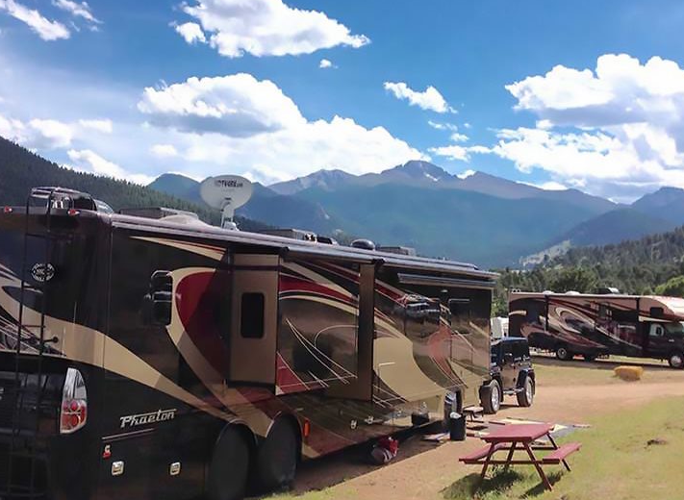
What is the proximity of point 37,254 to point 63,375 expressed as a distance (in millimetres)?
1229

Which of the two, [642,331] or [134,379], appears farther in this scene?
[642,331]

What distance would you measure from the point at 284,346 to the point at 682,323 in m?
29.5

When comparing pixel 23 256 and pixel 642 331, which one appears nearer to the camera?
pixel 23 256

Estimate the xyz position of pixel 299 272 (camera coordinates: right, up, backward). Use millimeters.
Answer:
(-561, -298, -10376)

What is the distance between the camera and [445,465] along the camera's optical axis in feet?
40.9

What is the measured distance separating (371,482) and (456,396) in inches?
187

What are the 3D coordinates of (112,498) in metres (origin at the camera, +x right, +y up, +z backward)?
(-2.23, -2.41, -7.62)

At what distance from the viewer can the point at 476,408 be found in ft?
61.0

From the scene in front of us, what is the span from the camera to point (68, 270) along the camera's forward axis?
7532 millimetres

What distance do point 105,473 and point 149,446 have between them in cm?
65

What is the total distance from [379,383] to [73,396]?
6024 mm

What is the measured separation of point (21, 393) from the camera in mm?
7388

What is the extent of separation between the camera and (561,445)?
13238 mm

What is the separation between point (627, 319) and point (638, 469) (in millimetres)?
26418

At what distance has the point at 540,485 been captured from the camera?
9.96m

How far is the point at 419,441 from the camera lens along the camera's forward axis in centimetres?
1467

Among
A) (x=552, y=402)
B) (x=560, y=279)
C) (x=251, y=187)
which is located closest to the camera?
(x=251, y=187)

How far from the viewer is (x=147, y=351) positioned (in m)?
8.13

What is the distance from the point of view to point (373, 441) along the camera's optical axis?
13242mm

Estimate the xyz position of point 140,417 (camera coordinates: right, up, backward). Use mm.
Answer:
(-2042, -1704, -7964)

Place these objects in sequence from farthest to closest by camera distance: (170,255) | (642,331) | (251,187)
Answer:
(642,331)
(251,187)
(170,255)

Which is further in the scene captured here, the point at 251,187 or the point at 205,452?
the point at 251,187
